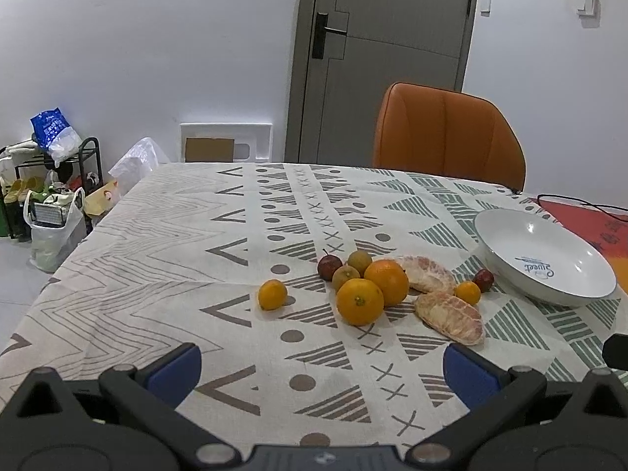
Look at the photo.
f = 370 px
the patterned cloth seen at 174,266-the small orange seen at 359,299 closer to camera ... The small orange
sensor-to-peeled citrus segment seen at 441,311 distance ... 31.7 centimetres
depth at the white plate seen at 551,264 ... 43.4 centimetres
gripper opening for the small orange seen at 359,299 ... 3.9 centimetres
